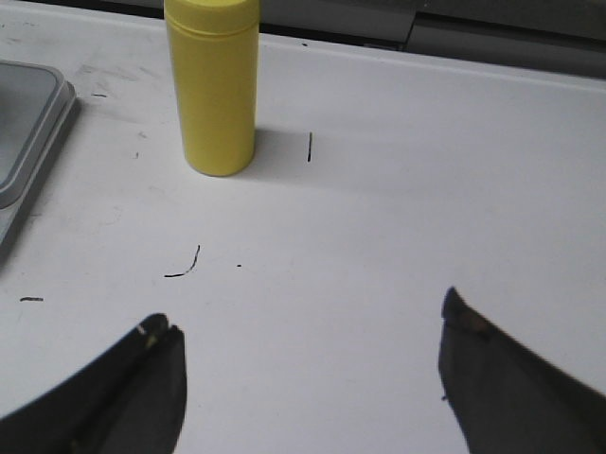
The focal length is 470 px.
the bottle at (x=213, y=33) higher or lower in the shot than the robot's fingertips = higher
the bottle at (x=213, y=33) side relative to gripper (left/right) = left
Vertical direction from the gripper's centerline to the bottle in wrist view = up
